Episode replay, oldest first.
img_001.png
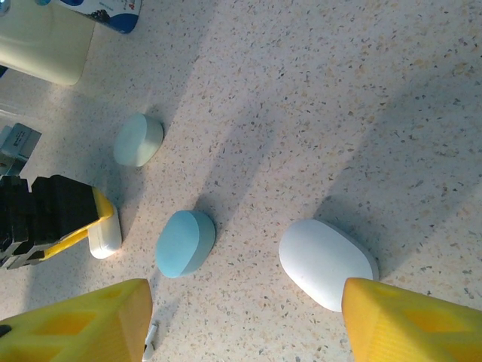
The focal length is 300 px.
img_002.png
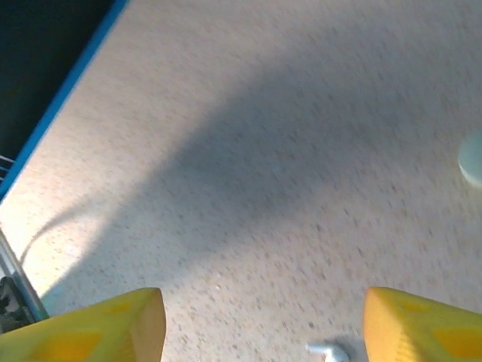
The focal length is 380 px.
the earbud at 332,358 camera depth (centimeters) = 26.0
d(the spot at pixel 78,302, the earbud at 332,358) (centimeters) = 31.2
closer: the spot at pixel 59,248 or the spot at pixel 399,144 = spot at pixel 399,144
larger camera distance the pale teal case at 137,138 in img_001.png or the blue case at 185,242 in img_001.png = pale teal case
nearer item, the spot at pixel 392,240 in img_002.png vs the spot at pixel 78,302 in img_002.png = spot at pixel 392,240 in img_002.png
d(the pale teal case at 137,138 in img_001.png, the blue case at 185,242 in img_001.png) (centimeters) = 11.8
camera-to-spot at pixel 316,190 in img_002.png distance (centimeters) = 32.5
